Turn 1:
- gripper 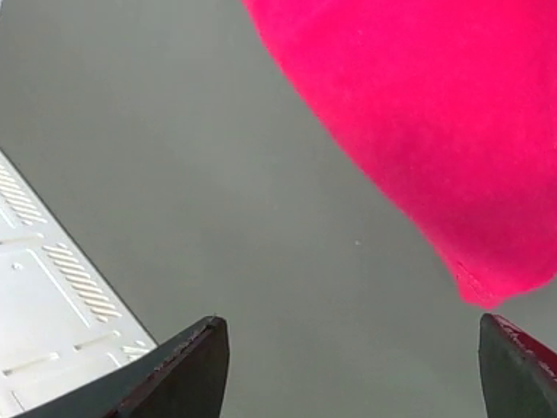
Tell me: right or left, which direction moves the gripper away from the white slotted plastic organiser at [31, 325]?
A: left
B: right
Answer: B
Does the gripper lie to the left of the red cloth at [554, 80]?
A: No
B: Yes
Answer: B
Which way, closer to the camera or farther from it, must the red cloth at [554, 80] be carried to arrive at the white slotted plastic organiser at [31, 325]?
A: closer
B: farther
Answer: B
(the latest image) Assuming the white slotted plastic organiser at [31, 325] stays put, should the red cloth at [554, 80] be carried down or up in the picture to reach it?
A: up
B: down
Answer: B
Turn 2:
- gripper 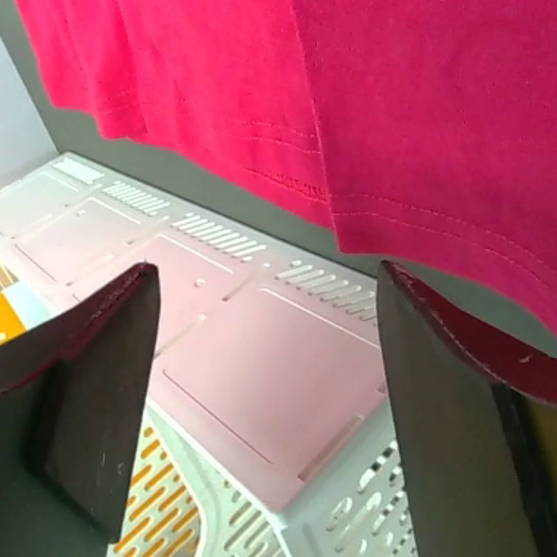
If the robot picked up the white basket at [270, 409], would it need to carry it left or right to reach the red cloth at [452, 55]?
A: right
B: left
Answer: A
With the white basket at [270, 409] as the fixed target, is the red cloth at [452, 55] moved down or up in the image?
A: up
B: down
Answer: B
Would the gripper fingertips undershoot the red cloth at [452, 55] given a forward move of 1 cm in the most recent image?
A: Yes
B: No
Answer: A
